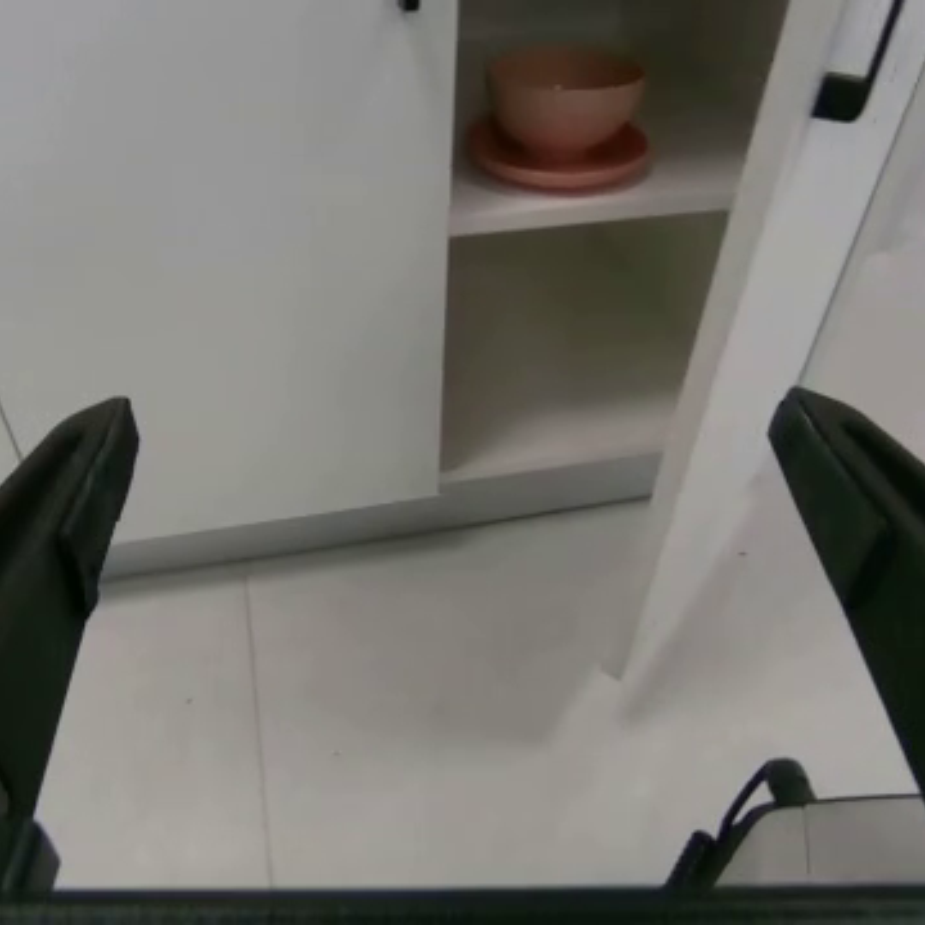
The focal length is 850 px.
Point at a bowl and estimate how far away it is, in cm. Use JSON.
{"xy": [543, 93], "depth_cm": 71.6}
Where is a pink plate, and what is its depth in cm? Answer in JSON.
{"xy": [617, 158], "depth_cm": 75.4}
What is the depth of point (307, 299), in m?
0.687
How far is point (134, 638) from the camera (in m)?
0.865
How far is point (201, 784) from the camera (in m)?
0.761
